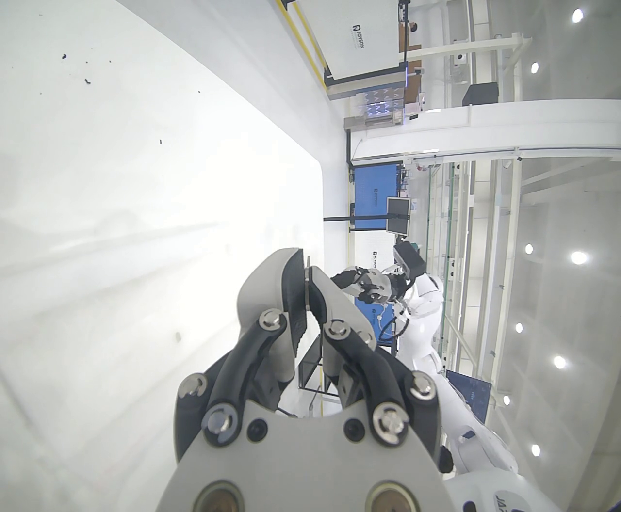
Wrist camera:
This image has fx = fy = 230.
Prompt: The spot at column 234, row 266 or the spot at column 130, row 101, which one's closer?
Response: spot at column 130, row 101

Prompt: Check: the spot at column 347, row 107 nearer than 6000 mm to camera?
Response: Yes

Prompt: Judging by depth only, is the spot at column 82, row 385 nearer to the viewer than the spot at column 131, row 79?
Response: Yes

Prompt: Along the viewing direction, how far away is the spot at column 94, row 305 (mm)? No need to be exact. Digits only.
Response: 181

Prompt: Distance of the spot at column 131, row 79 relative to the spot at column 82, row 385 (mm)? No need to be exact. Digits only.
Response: 273

